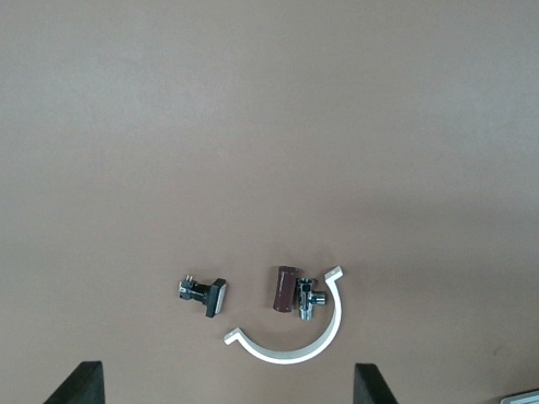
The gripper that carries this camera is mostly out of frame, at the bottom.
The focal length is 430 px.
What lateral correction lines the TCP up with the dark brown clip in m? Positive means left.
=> -0.05
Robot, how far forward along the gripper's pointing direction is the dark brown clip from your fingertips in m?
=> 0.42
